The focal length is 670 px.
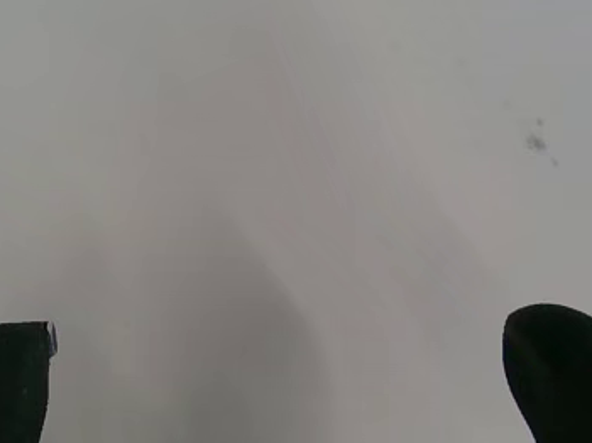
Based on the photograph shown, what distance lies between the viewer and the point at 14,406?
0.080 m

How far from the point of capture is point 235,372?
0.436 feet

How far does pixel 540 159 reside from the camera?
21.6 cm

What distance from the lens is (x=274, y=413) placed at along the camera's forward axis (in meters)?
0.131

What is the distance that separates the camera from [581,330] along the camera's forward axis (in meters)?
0.084

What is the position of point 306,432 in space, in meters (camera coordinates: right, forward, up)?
(0.002, 0.132, -0.042)

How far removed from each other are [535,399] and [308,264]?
0.072m

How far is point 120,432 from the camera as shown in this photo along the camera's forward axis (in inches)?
4.62

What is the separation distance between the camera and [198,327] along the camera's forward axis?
5.31 inches

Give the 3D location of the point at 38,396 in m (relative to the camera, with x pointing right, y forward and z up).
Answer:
(-0.036, 0.090, -0.025)

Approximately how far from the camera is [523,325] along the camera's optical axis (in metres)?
0.095

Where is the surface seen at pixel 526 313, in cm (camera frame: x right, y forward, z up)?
(3.3, 9.7, -1.3)

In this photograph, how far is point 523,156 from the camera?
0.701 feet
